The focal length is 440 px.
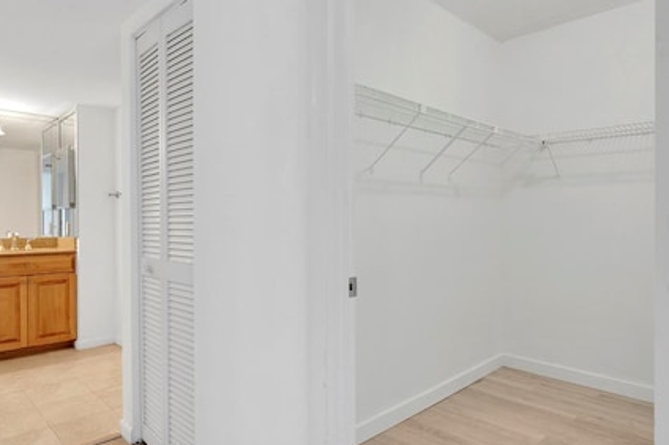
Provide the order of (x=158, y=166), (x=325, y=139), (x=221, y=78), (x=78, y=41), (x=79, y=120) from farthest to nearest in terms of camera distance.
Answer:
(x=79, y=120)
(x=78, y=41)
(x=158, y=166)
(x=221, y=78)
(x=325, y=139)

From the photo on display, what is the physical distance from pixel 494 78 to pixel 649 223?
136 cm

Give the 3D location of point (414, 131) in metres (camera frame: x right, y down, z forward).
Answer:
(0.44, -0.52, 2.59)

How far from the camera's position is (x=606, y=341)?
3.00 m

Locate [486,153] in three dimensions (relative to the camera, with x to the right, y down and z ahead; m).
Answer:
(1.04, -0.48, 3.19)

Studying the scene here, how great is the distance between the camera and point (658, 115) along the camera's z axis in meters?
0.67

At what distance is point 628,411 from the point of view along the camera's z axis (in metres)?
2.71

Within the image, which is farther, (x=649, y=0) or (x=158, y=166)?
(x=649, y=0)

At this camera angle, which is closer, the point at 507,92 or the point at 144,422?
the point at 144,422

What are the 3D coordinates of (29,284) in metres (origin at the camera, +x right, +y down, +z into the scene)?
(-2.65, 0.54, 3.50)

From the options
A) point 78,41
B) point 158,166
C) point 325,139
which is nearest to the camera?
point 325,139

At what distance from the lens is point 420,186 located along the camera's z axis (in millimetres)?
2641

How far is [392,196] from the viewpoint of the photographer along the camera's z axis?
2436 millimetres

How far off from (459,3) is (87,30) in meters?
2.17

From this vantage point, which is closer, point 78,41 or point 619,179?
point 78,41

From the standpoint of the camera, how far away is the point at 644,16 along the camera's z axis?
9.32 feet

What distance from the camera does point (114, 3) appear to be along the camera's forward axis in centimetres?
201

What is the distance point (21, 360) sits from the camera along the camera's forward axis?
3.40 metres

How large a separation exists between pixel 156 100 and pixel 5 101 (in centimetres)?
252

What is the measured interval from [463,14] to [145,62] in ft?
6.52

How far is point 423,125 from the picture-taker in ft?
8.55

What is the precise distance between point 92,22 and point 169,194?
1.11 meters

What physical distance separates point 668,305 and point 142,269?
6.77 feet
